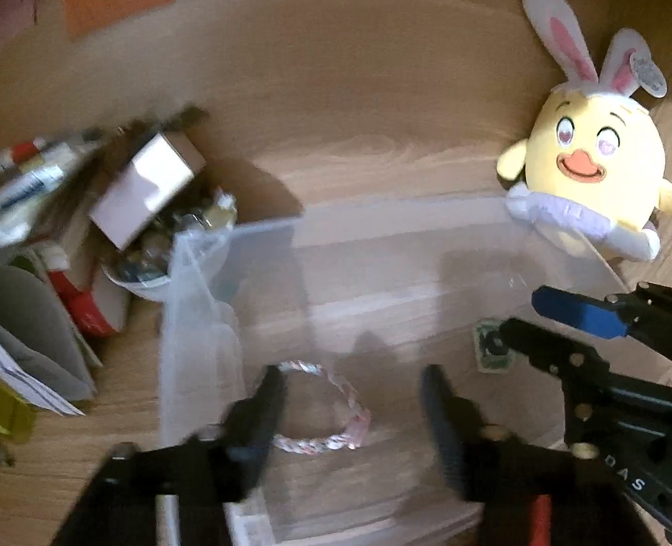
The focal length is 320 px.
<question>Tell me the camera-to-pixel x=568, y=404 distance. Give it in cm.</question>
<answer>8.7</answer>
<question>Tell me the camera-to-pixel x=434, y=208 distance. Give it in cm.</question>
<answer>18.0</answer>
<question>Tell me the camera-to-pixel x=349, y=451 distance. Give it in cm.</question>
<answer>15.2</answer>
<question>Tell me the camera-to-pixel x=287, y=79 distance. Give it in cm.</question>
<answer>20.4</answer>
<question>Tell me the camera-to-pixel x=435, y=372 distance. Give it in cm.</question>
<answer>10.7</answer>
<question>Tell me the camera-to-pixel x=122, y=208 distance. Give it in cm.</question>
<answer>15.8</answer>
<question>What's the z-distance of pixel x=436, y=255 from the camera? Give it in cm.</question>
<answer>21.4</answer>
